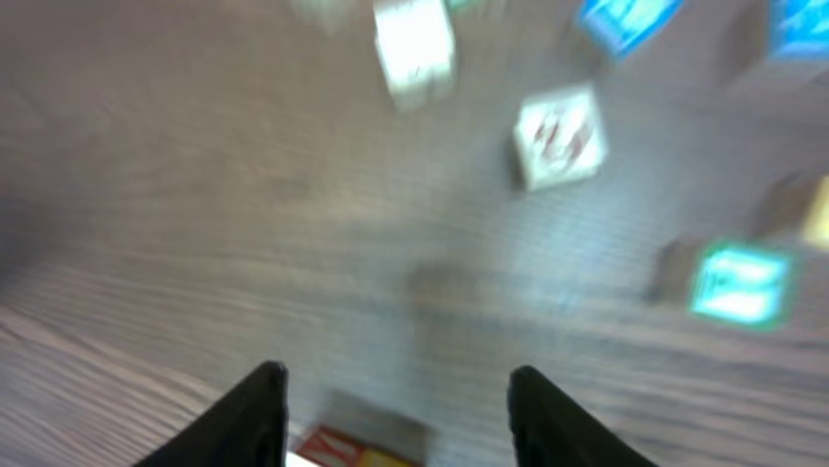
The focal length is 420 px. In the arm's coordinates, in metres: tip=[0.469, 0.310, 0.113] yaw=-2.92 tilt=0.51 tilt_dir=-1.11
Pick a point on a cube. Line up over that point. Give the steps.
Cube: at (560, 130)
Going straight down, the gripper lands at: (443, 315)
Error right in the image ≈ 0.053 m
Error up in the image ≈ 0.083 m
Image right, in the arm's axes = (cos(yaw), sin(yaw)) = (cos(-2.92), sin(-2.92)) = (-0.976, -0.220)
Image up, in the arm's axes = (-sin(yaw), cos(yaw)) = (0.220, -0.976)
Move = error right × image right + error up × image up = 0.053 × (-0.976, -0.220) + 0.083 × (0.220, -0.976) = (-0.033, -0.093) m
Goal = tip + move = (0.469, 0.310) + (-0.033, -0.093) = (0.436, 0.217) m
Distance to move = √((-0.033)² + (-0.093)²) = 0.099 m
Lined up already (within 0.02 m)? 0.099 ≥ 0.02, so no
